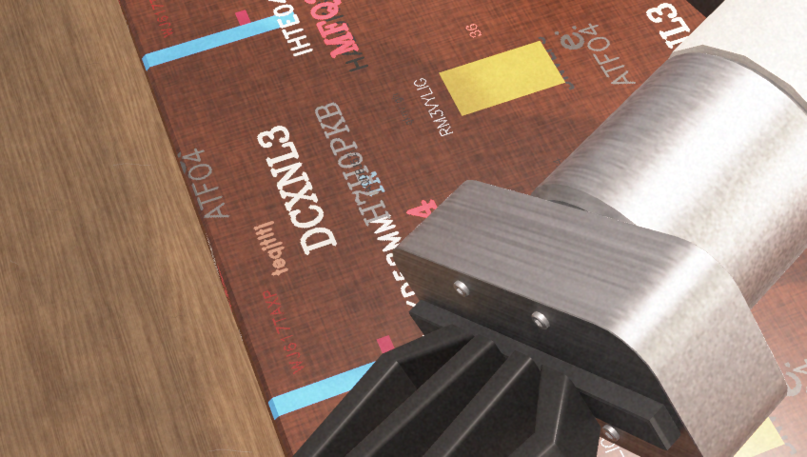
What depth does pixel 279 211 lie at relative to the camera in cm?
55.3

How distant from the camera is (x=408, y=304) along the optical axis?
526 millimetres

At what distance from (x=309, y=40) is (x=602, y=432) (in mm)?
310

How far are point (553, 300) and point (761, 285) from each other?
0.07 m

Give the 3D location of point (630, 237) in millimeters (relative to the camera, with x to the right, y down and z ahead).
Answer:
(55, 2, 318)

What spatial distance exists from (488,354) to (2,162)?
4.268ft

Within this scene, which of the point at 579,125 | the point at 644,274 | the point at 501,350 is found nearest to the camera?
the point at 644,274

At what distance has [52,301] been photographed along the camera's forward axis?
1431 mm

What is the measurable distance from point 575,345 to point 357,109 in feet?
0.93

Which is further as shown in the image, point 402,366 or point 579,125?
point 579,125

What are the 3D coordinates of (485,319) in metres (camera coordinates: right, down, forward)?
(0.022, 0.025, 0.356)

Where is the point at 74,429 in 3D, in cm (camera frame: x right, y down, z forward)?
(-33.7, 20.7, 134.3)

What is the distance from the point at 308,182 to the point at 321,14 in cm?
9.8

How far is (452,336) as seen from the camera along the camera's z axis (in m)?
0.36

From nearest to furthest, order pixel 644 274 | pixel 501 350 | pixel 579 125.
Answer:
pixel 644 274 < pixel 501 350 < pixel 579 125

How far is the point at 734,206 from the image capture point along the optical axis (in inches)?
13.12

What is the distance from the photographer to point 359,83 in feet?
1.94

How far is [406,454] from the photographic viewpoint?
33.9cm

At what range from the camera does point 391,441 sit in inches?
13.22

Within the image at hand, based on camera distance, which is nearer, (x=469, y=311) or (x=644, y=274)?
(x=644, y=274)

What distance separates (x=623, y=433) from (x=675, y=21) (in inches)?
12.41

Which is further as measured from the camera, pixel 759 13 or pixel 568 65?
pixel 568 65

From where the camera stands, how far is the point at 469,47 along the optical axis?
60.2 cm
